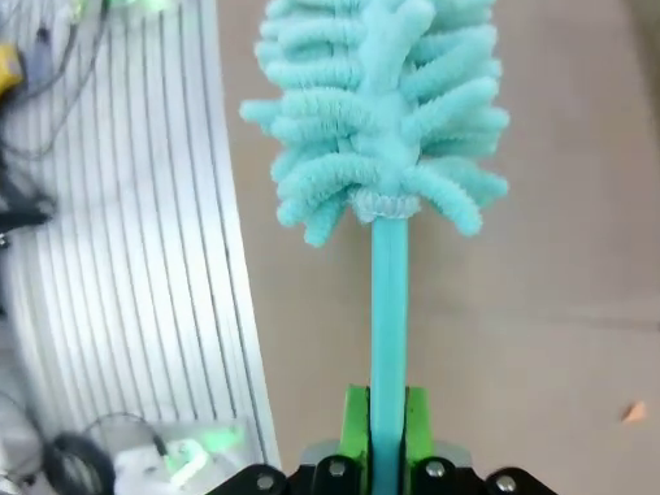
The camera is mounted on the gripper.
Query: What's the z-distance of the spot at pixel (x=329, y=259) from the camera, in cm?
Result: 41.9 centimetres
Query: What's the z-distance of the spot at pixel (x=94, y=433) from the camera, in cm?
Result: 63.7 centimetres
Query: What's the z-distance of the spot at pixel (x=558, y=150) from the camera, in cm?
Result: 38.1 centimetres
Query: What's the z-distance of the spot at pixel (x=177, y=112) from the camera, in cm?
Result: 58.5 centimetres
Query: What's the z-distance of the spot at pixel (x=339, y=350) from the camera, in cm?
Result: 42.1 centimetres
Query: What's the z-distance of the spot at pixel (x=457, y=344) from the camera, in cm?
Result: 40.3 centimetres
